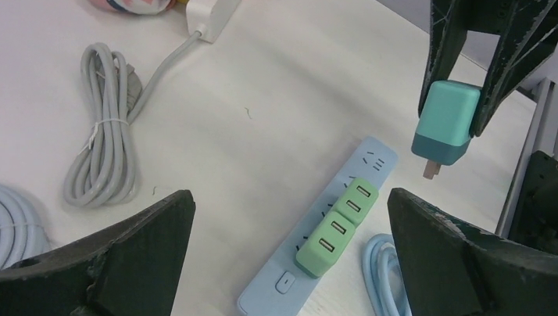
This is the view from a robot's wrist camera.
* **pixel column 484, row 224 depth estimate (centimeters):** 37.9
* **pixel column 73, row 259 range from camera (centimeters):** 7.8
* **distant one of pixel column 511, row 159, pixel column 114, row 162:** pixel column 511, row 159
* **sensor-to-pixel column 162, row 132 distance (centimeters):** 35.7
* **pixel column 398, row 159 camera distance (centimeters):** 36.8
* **camera depth of pixel column 406, row 1 (centimeters):** 63.6
* **measured distance pixel column 114, row 162 to pixel column 162, row 132 (centimeters):** 6.9
* **direct distance pixel column 484, row 224–pixel column 511, row 159 (centimeters):** 12.8
